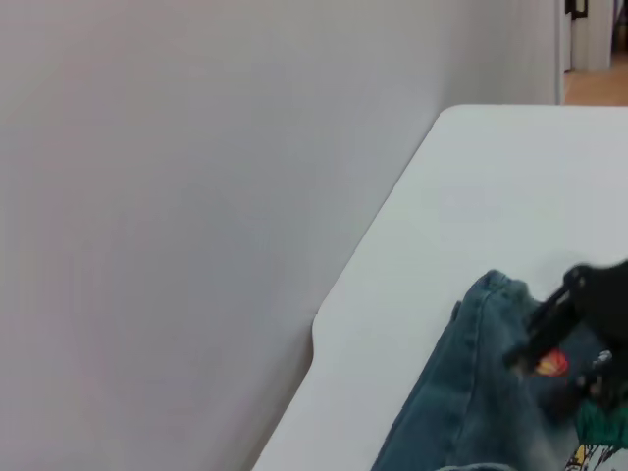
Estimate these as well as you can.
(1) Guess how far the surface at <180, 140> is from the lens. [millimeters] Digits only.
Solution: 381
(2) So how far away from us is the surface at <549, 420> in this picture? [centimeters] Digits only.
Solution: 42.1
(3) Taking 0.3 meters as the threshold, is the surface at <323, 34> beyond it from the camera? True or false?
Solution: True.
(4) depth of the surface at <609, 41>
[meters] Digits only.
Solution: 2.164
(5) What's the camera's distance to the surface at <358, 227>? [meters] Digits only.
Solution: 0.619
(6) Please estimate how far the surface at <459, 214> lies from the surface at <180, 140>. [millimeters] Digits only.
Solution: 334
